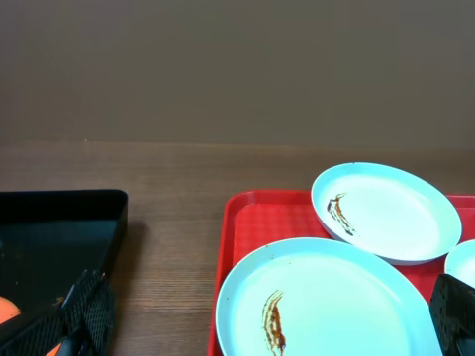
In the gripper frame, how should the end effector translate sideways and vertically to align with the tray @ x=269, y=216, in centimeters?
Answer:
0.3 centimeters to the left and 15.4 centimeters down
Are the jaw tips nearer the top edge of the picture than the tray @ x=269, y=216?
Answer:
no
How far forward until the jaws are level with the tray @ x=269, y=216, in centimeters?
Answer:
about 28.2 centimeters
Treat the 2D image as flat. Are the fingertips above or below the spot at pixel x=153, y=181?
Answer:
below
